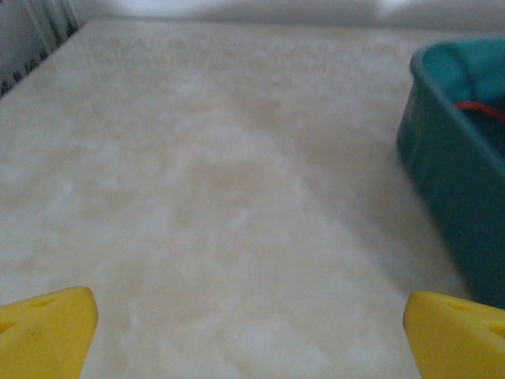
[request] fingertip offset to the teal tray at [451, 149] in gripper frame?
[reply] Head 97mm right, 25mm up and 74mm forward.
